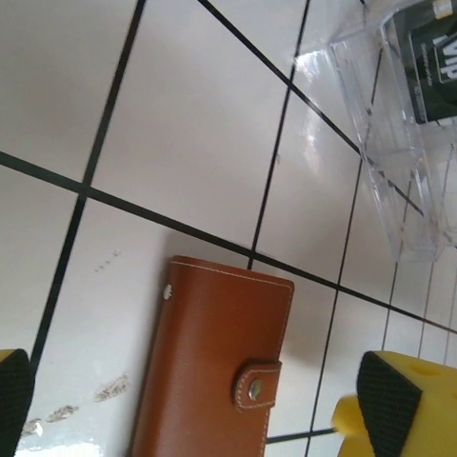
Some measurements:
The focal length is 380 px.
1. Is the dark credit card at x=448, y=56 farther from the left or right edge of the photo?
Left
2. In which direction, left or right, would the dark credit card at x=448, y=56 travel across the frame if it were brought toward the middle?
Left
